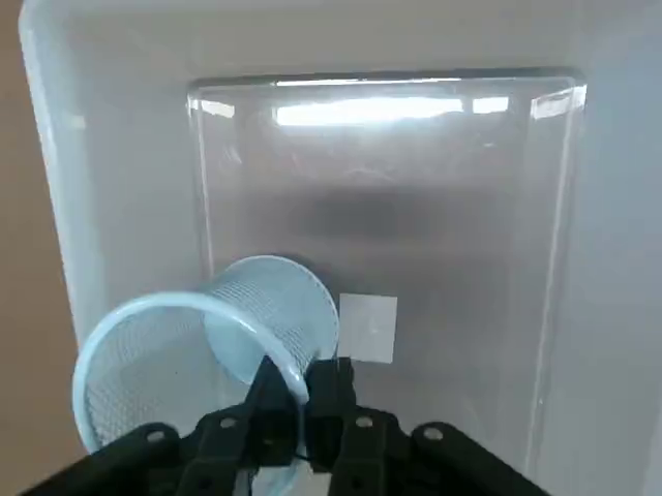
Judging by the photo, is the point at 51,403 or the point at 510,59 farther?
the point at 51,403

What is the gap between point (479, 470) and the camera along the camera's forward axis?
0.09m

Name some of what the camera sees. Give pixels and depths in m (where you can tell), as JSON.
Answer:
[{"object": "blue pencil holder", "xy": [166, 352]}, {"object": "white label", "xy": [369, 328], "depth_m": 0.255}]

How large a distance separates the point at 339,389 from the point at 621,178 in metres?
0.20

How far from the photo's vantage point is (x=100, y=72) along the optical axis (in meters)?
0.16

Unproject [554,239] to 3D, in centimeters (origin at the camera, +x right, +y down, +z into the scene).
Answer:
(12.8, -0.8, 23.1)

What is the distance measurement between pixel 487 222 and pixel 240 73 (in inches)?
6.50

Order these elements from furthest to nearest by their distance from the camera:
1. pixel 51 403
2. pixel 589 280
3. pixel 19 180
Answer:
pixel 51 403 → pixel 19 180 → pixel 589 280

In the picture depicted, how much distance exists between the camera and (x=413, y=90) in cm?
22.0

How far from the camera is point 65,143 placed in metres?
0.15

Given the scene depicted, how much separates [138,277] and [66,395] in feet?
0.54

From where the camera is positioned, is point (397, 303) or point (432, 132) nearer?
point (432, 132)

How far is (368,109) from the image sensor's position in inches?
8.84

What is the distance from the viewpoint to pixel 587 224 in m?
0.23

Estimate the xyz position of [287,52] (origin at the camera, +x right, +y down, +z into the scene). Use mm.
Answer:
(-26, -111, 221)

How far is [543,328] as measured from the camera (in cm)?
24.4

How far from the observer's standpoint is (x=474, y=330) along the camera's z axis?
0.25 m
